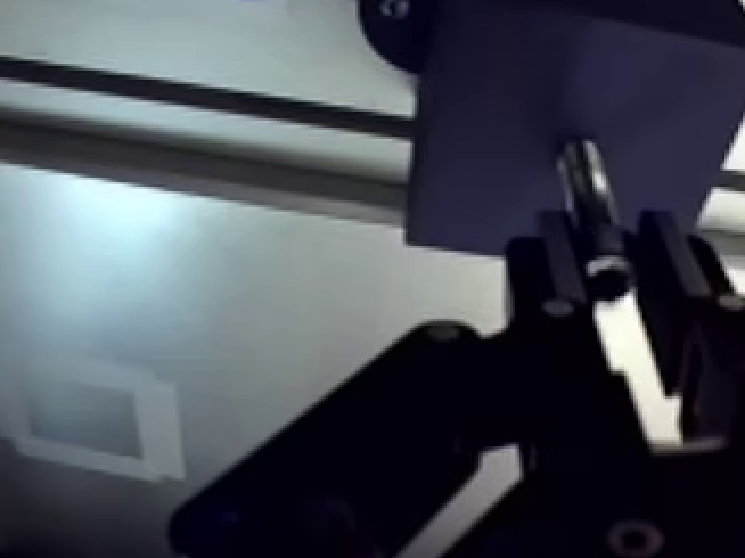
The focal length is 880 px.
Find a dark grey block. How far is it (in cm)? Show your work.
Position in the image: (561, 67)
Edges: (427, 61), (739, 126)
Span in the image = sqrt((739 - 427)^2 + (126 - 61)^2) = 319 px
Physical span: about 7.7 cm
Depth = focal length * physical span / span in the image = 880 * 7.7 / 319 = 21.2 cm
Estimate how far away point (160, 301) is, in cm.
32.6
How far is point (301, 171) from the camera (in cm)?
30.2
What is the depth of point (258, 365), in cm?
34.9
